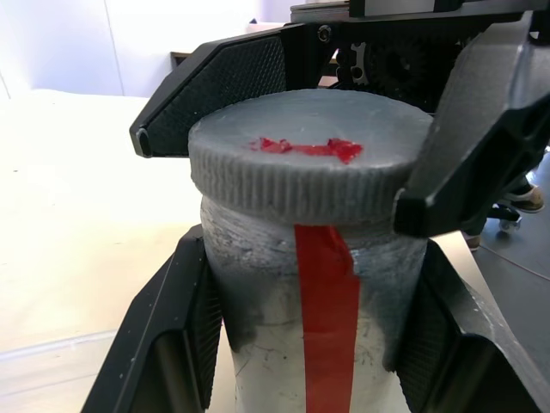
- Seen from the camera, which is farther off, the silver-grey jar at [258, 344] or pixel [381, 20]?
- Pixel [381, 20], by depth.
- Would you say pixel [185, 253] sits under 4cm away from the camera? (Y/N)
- N
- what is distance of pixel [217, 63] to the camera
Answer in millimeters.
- The depth is 74mm.
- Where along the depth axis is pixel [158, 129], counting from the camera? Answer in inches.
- Roughly 2.6in from the viewpoint.
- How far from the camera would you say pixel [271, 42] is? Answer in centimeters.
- I'd say 9.3cm.
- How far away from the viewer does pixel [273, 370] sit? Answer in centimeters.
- Pixel [273, 370] sits about 7.2cm away.
